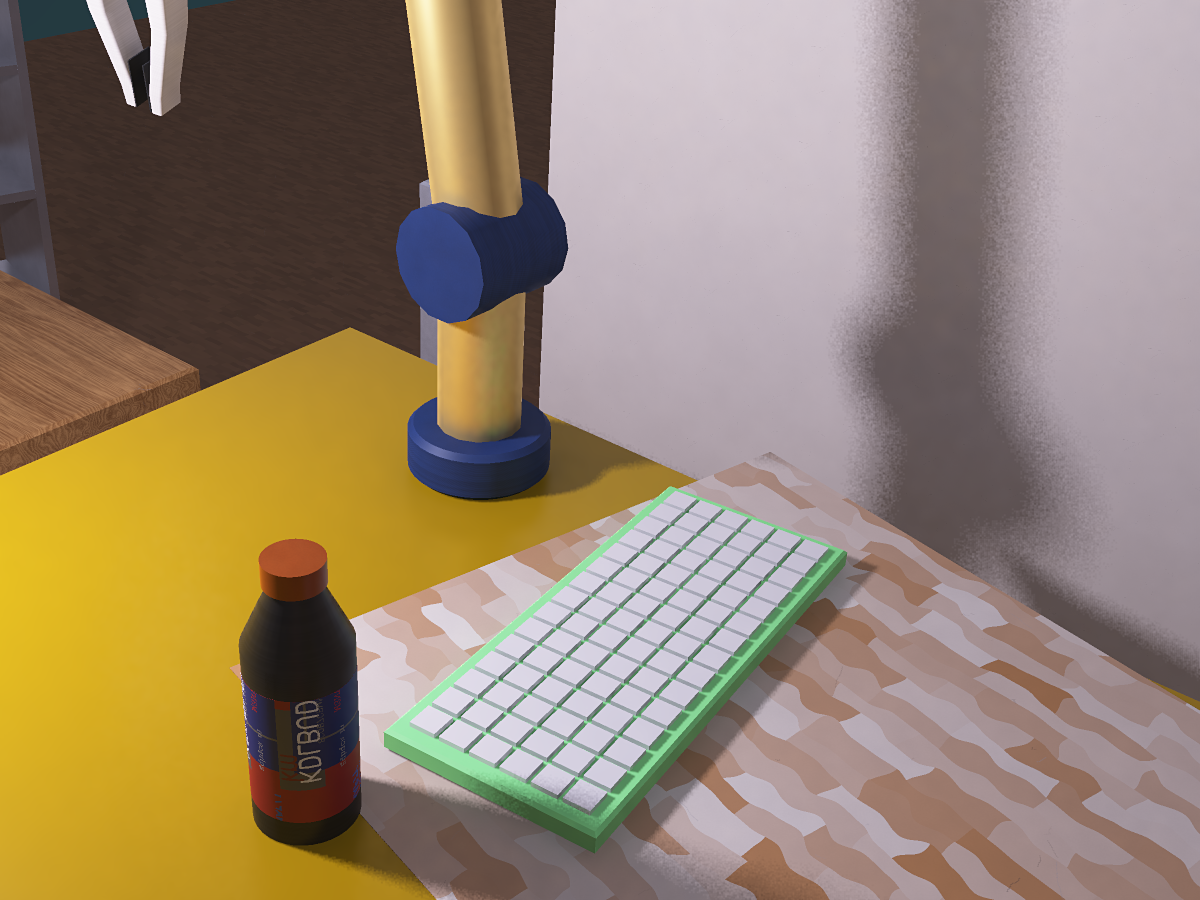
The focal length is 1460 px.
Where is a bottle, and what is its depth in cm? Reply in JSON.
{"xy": [300, 700], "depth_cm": 65.7}
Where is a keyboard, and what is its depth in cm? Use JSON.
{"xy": [618, 665], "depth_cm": 80.8}
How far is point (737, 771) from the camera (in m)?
0.77
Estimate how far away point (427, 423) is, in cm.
99.1
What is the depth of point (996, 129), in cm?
106.4
